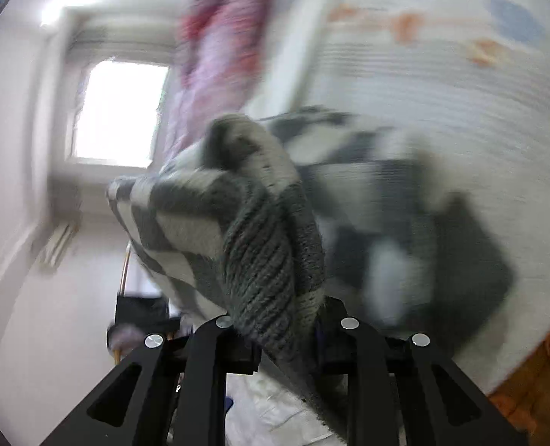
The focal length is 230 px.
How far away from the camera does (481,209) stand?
116mm

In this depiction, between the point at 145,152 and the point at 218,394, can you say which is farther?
the point at 145,152

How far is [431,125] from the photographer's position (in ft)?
0.523

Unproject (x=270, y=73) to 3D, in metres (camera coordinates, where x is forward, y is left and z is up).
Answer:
(0.453, 0.013, 0.343)

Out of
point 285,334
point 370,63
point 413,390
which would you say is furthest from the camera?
point 370,63

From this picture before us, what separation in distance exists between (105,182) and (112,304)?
172.7cm

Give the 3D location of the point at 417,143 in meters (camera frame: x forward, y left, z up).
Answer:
(0.160, -0.118, 0.066)

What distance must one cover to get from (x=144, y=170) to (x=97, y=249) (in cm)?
135.7

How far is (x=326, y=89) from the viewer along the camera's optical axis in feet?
0.947

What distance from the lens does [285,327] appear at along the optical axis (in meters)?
0.075

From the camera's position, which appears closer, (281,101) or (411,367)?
(411,367)

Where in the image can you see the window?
(121, 110)

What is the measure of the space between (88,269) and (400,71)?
333.2 centimetres

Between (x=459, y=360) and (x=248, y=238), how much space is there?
0.183m

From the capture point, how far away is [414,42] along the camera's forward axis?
0.483ft

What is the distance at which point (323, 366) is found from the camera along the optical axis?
6.5 cm

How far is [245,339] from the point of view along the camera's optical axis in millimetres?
77

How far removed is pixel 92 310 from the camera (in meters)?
1.758
